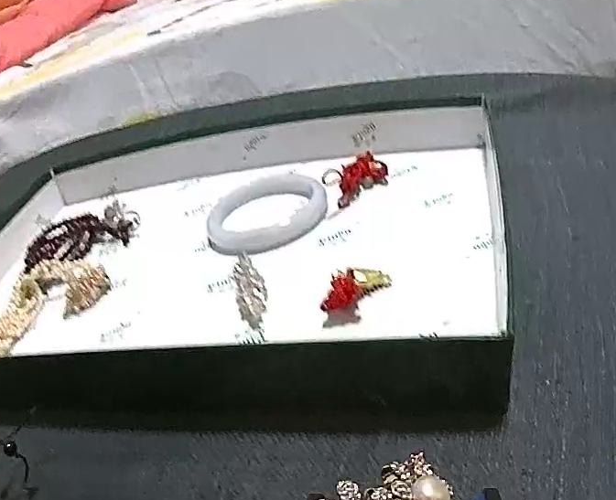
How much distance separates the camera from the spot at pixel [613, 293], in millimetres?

About 210 mm.

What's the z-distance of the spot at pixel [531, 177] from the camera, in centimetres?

About 30.6 cm from the camera.

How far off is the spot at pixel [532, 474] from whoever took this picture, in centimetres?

Estimated at 15.2 cm.

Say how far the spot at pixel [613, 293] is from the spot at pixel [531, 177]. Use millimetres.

My estimate is 113 mm.

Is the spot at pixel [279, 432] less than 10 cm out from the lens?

No.

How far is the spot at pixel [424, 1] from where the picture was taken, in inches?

Approximately 19.7 in.

